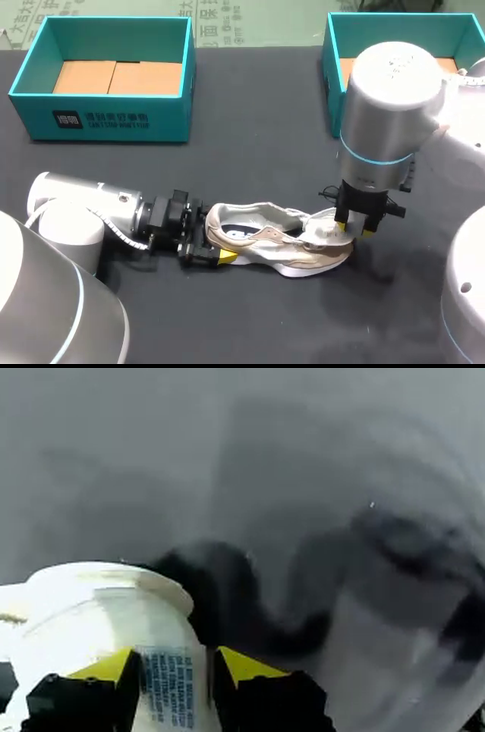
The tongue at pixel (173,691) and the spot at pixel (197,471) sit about 0.14 m from each other.
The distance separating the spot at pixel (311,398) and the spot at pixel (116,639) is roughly 0.23 m.
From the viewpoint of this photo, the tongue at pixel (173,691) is 0.12 m away.
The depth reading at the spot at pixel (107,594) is 0.13 m.
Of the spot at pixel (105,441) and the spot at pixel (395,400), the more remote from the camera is the spot at pixel (395,400).
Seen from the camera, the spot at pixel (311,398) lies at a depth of 0.23 m.
